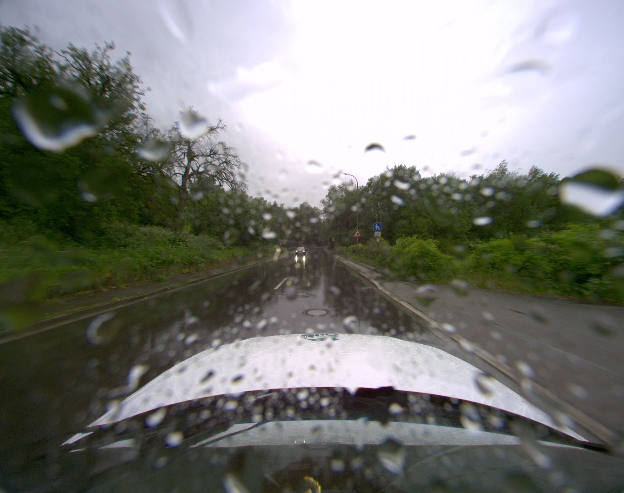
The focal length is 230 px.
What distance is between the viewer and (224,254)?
60.3 feet

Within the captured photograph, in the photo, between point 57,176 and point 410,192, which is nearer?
point 57,176

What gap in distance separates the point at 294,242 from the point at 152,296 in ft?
222

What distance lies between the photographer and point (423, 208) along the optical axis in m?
30.7

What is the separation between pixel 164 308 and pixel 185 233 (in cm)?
930

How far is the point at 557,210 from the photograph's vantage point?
39449 mm

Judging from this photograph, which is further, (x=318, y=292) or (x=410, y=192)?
(x=410, y=192)

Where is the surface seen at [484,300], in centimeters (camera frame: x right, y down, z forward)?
(414, 135, 574)

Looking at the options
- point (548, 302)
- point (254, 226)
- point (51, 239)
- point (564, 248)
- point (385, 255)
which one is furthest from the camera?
point (254, 226)

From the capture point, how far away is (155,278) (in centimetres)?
988

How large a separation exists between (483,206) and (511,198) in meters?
3.31

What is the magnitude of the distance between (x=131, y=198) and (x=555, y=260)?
16.3 m

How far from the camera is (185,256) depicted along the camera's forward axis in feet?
41.4

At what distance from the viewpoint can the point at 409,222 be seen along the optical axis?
105 feet

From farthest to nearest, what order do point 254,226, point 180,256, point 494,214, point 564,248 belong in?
point 494,214, point 254,226, point 180,256, point 564,248

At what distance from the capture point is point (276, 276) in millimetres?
40545

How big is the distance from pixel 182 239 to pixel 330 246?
5689 cm

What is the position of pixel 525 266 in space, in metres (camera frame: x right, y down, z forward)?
(7.13, 0.73, 7.95)

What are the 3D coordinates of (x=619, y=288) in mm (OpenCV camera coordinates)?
(8701, 1228, 6713)

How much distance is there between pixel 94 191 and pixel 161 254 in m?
3.96

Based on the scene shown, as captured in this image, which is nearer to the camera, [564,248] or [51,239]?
[564,248]

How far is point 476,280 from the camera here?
320 inches

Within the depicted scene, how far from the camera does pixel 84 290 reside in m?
7.03
